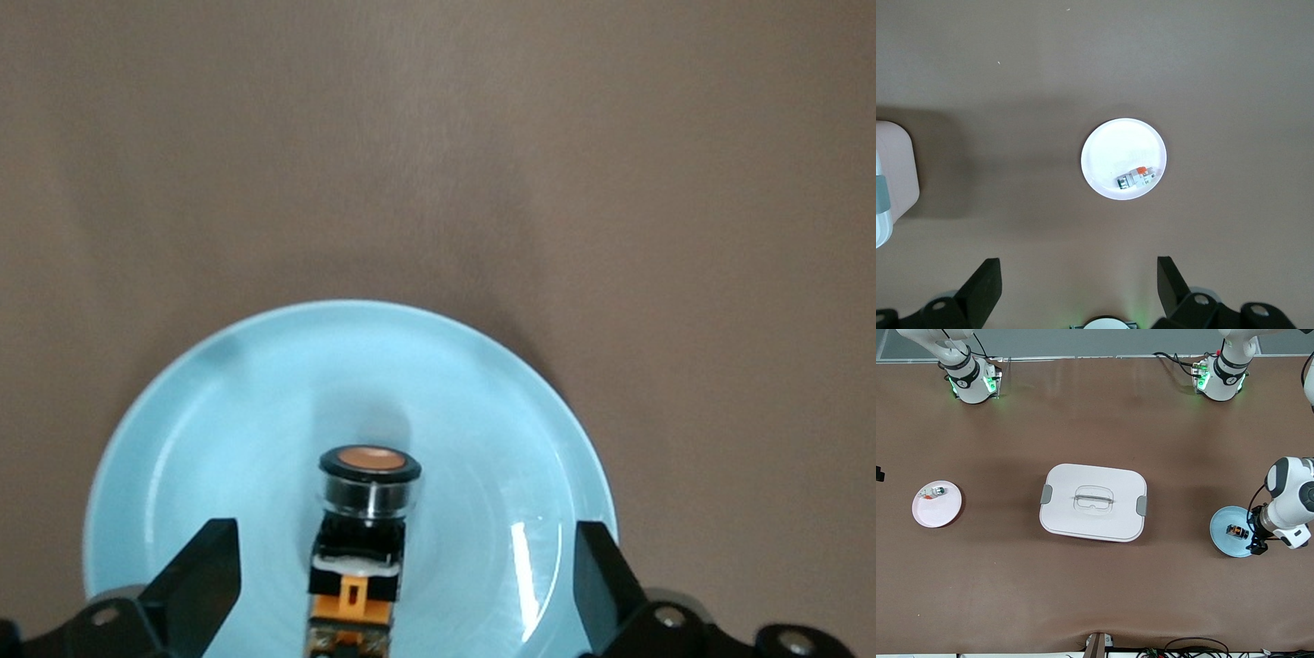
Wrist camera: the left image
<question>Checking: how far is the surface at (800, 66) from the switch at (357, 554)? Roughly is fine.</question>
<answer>23 centimeters</answer>
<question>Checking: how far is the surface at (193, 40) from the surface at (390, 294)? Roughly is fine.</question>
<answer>11 centimeters</answer>
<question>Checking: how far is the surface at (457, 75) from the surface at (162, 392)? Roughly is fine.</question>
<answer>15 centimeters</answer>
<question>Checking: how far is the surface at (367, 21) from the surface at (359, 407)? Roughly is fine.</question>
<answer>14 centimeters</answer>
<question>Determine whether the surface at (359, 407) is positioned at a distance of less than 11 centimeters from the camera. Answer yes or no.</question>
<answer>No</answer>
